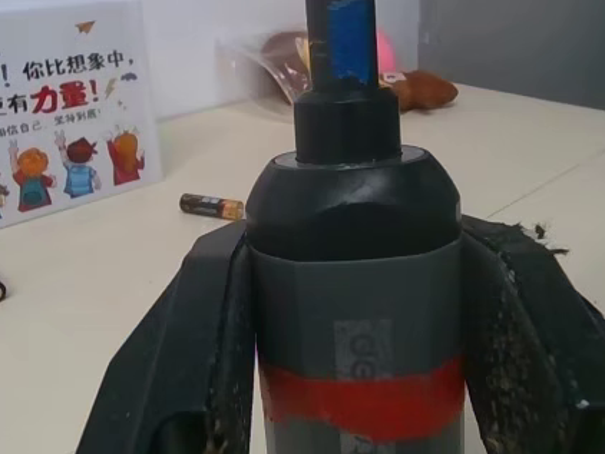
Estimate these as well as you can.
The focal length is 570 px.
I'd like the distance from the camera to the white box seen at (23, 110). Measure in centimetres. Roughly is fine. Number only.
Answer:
40
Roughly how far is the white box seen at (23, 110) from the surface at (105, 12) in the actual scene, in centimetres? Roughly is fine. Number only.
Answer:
9
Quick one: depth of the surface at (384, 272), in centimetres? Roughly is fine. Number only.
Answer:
8
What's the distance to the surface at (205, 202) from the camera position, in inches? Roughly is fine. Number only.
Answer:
17
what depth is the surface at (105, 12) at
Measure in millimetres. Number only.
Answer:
409
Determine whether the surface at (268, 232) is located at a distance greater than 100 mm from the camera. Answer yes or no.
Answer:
no
